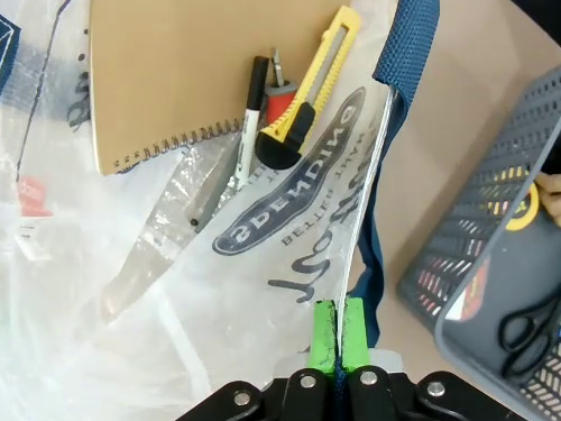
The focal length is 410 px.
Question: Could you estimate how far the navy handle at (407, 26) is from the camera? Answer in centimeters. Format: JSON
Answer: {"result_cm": 11.1}

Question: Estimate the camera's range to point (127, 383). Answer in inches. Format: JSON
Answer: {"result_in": 13.9}

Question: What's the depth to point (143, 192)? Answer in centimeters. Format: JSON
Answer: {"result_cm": 35.3}

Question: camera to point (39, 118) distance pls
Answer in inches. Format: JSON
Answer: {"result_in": 13.7}

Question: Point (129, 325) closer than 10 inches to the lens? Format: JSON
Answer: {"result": false}

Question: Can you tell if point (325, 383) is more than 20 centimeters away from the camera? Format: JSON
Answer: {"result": false}

